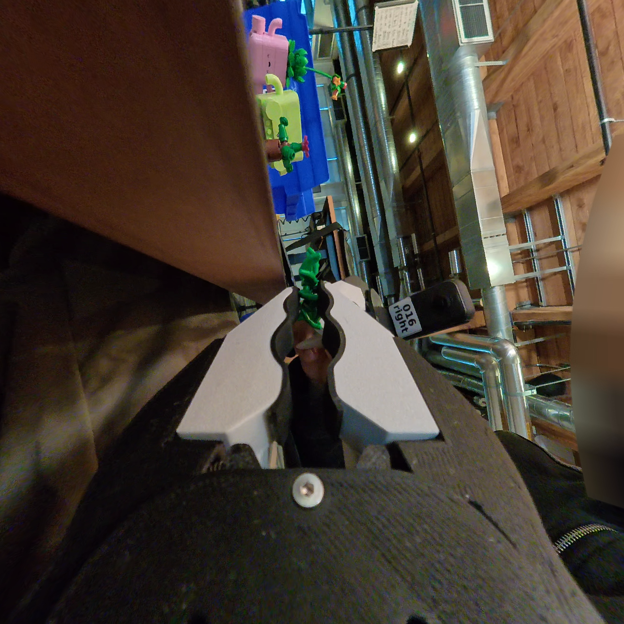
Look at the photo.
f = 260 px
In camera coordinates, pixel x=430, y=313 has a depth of 27 cm.
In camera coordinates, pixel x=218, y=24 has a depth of 2 cm.
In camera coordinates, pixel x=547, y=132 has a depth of 258 cm.
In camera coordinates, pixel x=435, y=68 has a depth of 277 cm.
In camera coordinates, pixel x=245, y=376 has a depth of 8 cm.
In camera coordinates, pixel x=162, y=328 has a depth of 20 cm.
